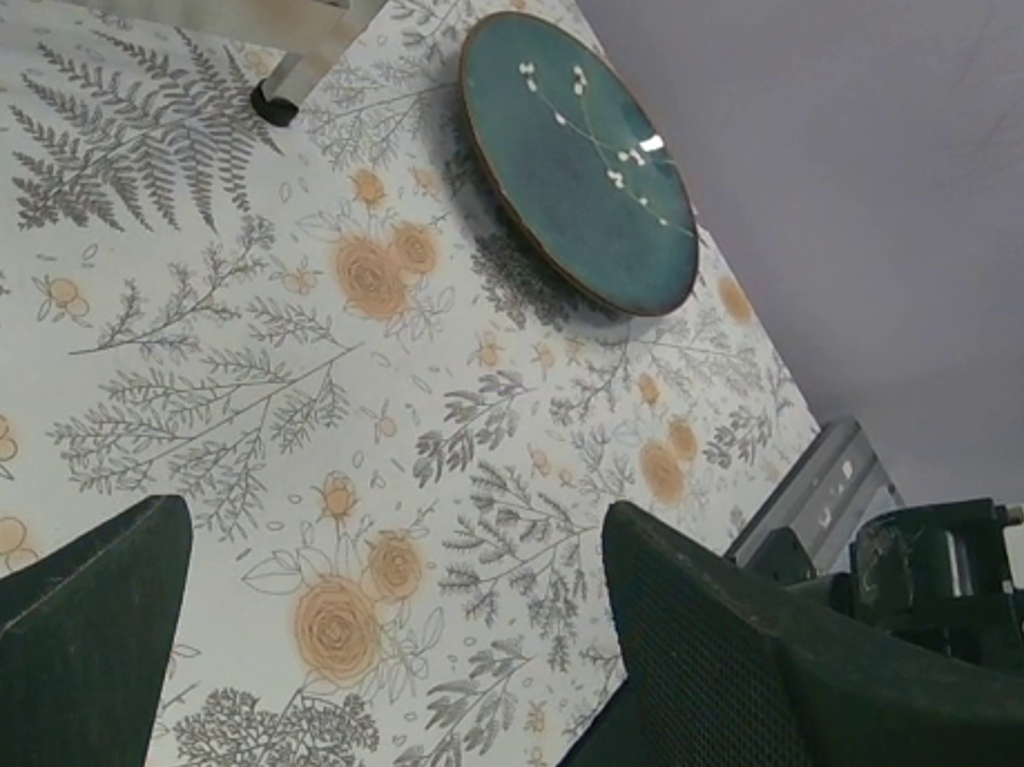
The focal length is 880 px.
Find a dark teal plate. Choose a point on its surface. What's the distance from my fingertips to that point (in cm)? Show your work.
Where the fingertips would meet: at (389, 520), depth ≈ 14.9 cm
Dark teal plate: at (585, 177), depth ≈ 57.4 cm
Forward = object depth − fingertip depth = 57.4 − 14.9 = 42.5 cm
Right of the fingertips ≈ 12.5 cm
Down from the fingertips ≈ -17.4 cm
Straight-line distance = √(forward² + right² + down²) = √(42.5² + 12.5² + (-17.4)²) = 47.6 cm
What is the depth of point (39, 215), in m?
0.33
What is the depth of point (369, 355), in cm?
40.6
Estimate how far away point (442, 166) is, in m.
0.50
